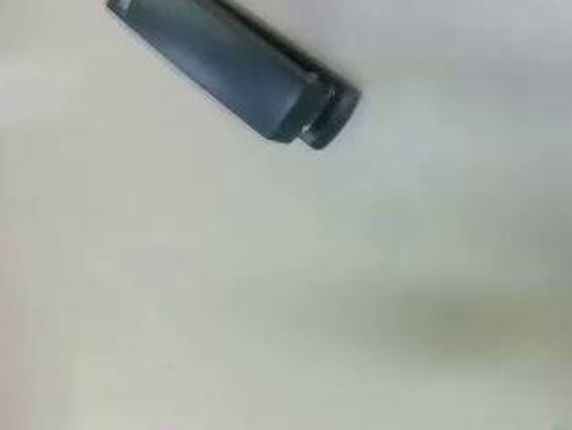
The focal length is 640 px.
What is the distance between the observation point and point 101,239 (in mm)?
336

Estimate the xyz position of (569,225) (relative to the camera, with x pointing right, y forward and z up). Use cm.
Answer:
(12.2, 25.7, -0.3)

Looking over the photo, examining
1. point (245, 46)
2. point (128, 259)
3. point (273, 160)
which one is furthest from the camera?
point (128, 259)

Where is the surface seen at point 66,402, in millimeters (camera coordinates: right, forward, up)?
(-139, 368, -113)

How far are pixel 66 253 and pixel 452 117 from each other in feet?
0.721

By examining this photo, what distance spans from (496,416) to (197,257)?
0.168m

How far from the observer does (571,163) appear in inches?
9.94

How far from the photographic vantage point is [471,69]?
0.853 ft

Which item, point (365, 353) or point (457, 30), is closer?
point (457, 30)

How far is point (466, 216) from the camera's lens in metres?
0.271

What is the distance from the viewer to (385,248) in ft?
0.938

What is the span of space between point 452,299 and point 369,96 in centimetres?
9.9

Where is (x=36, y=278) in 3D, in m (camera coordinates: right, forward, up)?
(-0.148, 0.356, -0.035)

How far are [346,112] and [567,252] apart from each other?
0.115 metres

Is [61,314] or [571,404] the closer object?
[571,404]

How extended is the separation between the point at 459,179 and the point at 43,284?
24.1cm

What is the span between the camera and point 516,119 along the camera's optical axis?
25.7 cm

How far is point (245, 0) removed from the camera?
0.287 m

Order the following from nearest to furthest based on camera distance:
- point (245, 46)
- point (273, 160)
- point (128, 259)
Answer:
1. point (245, 46)
2. point (273, 160)
3. point (128, 259)

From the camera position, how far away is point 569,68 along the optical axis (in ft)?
0.807

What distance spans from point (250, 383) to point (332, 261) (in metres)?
0.081

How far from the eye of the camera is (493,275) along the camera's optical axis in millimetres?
272

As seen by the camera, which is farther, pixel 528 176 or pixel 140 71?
pixel 140 71
